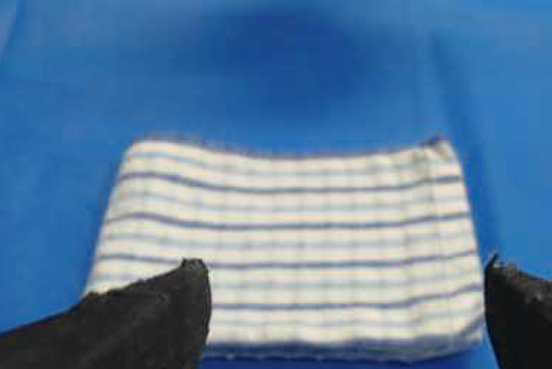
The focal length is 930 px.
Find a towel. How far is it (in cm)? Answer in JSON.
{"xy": [337, 255], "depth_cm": 44.4}
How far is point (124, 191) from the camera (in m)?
0.470
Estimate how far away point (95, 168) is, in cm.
49.5
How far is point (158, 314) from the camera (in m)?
0.130
